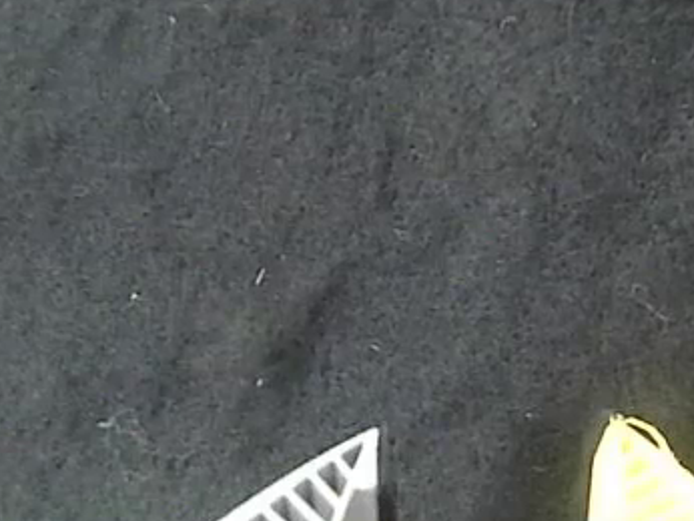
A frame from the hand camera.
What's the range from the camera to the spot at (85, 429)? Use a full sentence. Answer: In camera coordinates, the spot at (85, 429) has a depth of 165 mm.
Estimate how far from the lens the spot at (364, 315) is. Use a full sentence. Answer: The camera is separated from the spot at (364, 315) by 153 mm.
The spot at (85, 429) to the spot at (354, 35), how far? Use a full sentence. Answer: Going straight from the spot at (85, 429) to the spot at (354, 35) covers 85 mm.
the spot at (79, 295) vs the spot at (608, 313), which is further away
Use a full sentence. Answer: Of the spot at (79, 295) and the spot at (608, 313), the one farther from the camera is the spot at (79, 295).
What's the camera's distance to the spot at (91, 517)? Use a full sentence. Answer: In camera coordinates, the spot at (91, 517) has a depth of 160 mm.
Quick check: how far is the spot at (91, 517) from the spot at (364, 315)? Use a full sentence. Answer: From the spot at (91, 517) to the spot at (364, 315) it is 59 mm.
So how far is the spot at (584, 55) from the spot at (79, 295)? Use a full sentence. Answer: The real-world distance between the spot at (584, 55) and the spot at (79, 295) is approximately 100 mm.
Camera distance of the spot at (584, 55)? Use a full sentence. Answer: The scene depth at the spot at (584, 55) is 153 mm.
